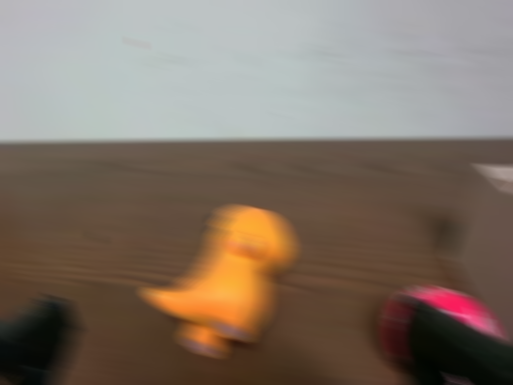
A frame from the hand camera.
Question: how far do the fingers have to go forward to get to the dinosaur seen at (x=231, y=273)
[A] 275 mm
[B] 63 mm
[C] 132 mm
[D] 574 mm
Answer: C

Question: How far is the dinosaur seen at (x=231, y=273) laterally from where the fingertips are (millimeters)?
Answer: right 3 mm

